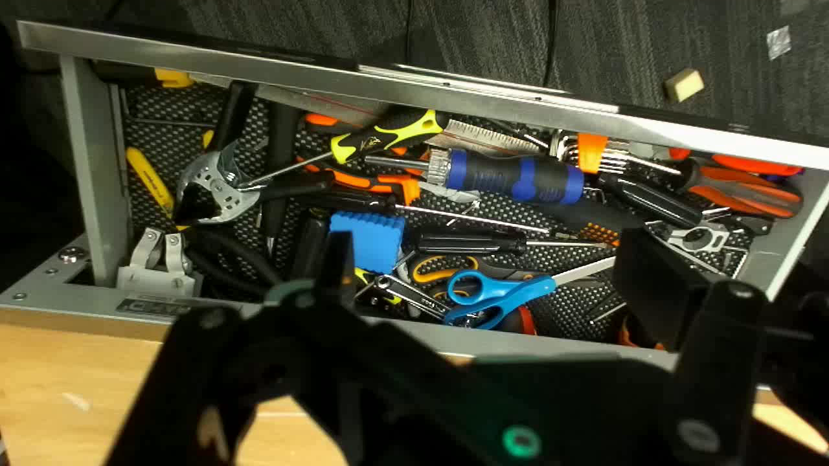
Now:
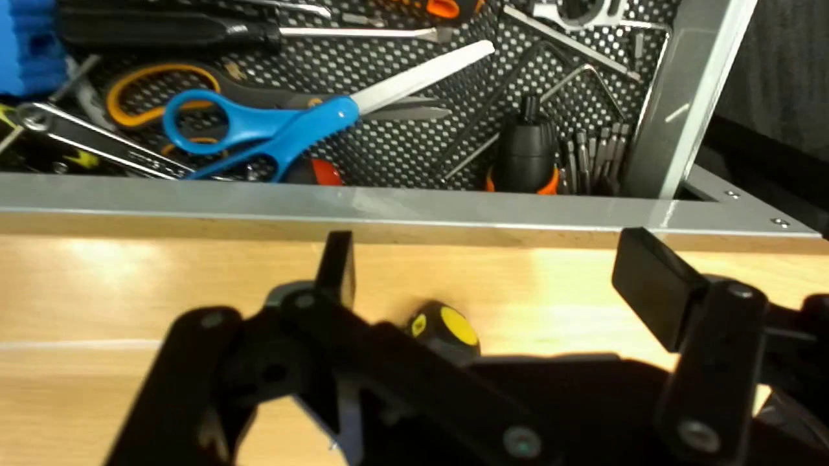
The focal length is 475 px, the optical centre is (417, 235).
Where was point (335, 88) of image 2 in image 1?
[541, 271]
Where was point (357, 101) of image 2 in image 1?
[555, 279]
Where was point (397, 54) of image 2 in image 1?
[583, 256]
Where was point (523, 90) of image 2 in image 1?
hidden
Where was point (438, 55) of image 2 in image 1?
[607, 255]
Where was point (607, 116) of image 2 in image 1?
hidden
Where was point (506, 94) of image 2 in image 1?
hidden
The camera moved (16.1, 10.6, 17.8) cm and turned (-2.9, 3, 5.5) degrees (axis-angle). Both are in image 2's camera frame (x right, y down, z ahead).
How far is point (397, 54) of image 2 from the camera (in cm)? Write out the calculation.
Same point in image 1: (583, 256)
Lens distortion: small
Corrected for the turn = (583, 256) rotated by (2.9, -3, -5.5) degrees = (556, 217)
Disparity in y = 217 - 54 = 163 px
Pixels from centre = 217 - 235 = -18 px
Depth = (focal length * move down - pixels from centre * move ahead) / disparity = (475 * 10.6 - (-18) * 17.8) / 163 = (5035 - (-320.4)) / 163 = 5355.4 / 163 = 32.9 cm
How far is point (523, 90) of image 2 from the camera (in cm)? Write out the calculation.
Same point in image 1: hidden, so can't triangulate
Depth by eye: about 36.6 cm
